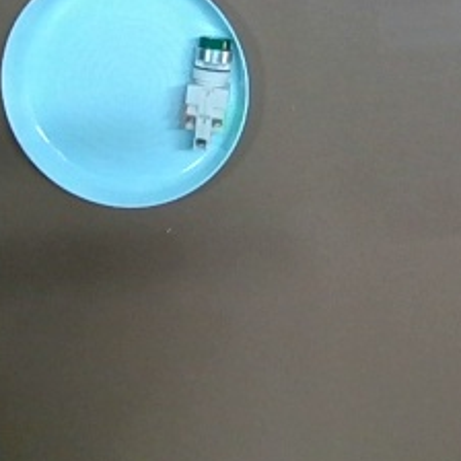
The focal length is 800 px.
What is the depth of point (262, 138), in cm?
61.6
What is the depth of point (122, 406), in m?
0.67
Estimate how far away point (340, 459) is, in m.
0.68
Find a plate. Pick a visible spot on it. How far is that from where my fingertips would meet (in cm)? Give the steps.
Where the fingertips would meet: at (234, 437), depth ≈ 16.4 cm
Plate: at (101, 44), depth ≈ 59.9 cm
Ahead = object depth − fingertip depth = 59.9 − 16.4 = 43.5 cm
Right of the fingertips ≈ -12.7 cm
Down from the fingertips ≈ -13.1 cm
Distance = √(ahead² + right² + down²) = √(43.5² + (-12.7)² + (-13.1)²) = 47.2 cm
